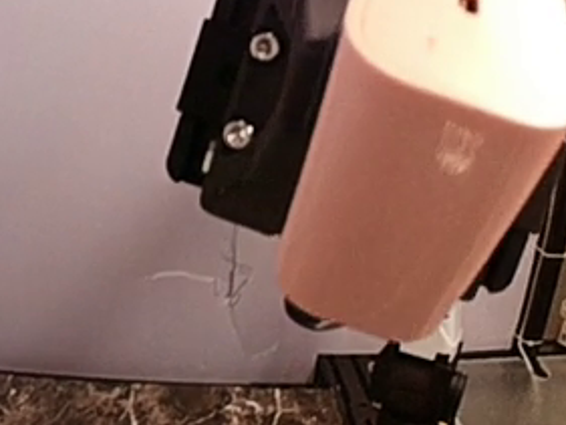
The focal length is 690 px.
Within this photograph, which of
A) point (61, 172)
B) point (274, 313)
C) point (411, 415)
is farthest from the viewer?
point (274, 313)

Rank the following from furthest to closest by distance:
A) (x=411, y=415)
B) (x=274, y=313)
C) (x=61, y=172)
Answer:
(x=274, y=313) > (x=61, y=172) > (x=411, y=415)

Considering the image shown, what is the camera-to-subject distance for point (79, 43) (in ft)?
2.358

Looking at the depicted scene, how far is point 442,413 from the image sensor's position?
0.616 meters

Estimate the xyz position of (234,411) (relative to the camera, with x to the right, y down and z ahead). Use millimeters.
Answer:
(-48, 221, 747)

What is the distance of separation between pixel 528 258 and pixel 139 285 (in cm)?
50.9

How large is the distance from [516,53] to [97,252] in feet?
2.523

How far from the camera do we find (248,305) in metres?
0.850

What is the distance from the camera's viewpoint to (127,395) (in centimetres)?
74.9

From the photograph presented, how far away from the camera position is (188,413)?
28.88 inches

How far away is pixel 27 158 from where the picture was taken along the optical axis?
75.2 centimetres

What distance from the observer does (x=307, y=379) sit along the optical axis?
2.950 ft

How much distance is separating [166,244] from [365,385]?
298 millimetres

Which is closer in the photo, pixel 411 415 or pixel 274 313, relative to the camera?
pixel 411 415

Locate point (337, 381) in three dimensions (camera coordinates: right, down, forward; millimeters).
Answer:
(71, 206, 836)

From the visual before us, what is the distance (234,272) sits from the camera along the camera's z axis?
833 millimetres

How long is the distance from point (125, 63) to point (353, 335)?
0.445 metres

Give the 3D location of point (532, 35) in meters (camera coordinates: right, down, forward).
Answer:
(0.031, -0.020, 0.078)

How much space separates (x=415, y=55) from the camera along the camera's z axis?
7.5cm

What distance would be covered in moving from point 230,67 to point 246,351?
72.1 centimetres

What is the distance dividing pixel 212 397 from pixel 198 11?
433 mm
